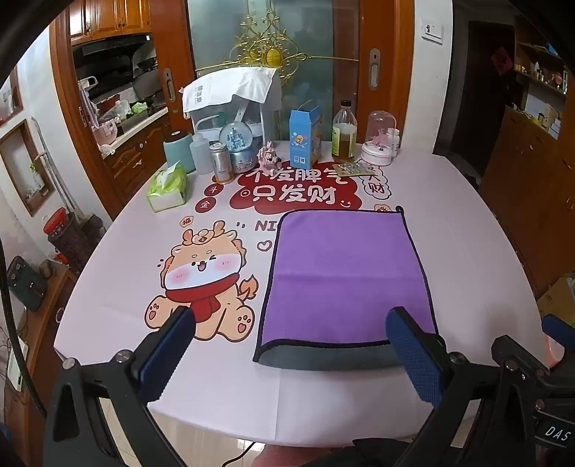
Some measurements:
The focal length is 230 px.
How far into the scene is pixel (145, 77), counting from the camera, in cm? 163.2 cm
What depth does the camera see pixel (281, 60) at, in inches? 24.9 in
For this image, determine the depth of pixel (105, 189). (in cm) 109.2 cm
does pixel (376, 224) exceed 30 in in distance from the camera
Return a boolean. false
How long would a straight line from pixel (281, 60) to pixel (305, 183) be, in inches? 19.0 in
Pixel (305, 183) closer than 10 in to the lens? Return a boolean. false
